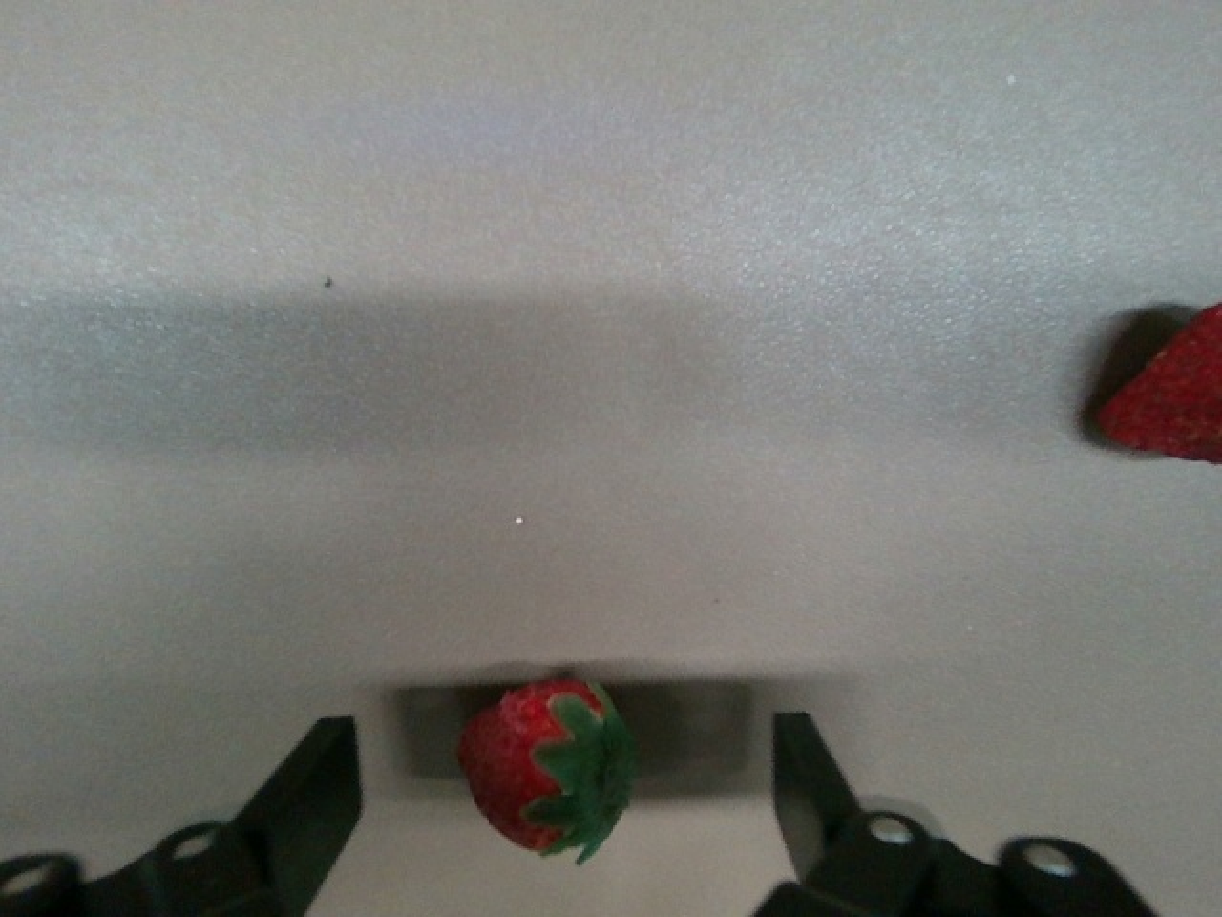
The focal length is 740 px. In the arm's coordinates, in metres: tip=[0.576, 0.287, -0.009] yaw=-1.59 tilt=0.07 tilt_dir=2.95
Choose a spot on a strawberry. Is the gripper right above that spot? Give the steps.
Strawberry: at (545, 768)
Spot straight below the gripper: (567, 730)
Offset right in the image ≈ -0.002 m
Offset up in the image ≈ 0.008 m (as if seen from straight overhead; perspective puts the point's pixel below the landing spot)
Image right, in the arm's axes = (cos(yaw), sin(yaw)) = (cos(-1.59), sin(-1.59)) = (-0.019, -1.000)
Image up, in the arm's axes = (-sin(yaw), cos(yaw)) = (1.000, -0.019)
Move = offset right * image right + offset up * image up = -0.002 * (-0.019, -1.000) + 0.008 * (1.000, -0.019) = (0.008, 0.002) m
Target = tip + move = (0.576, 0.287) + (0.008, 0.002) = (0.584, 0.289) m
Distance to move = sqrt(0.008^2 + 0.002^2) = 0.008 m
Lined up (within 0.02 m)? 0.008 < 0.02, so yes
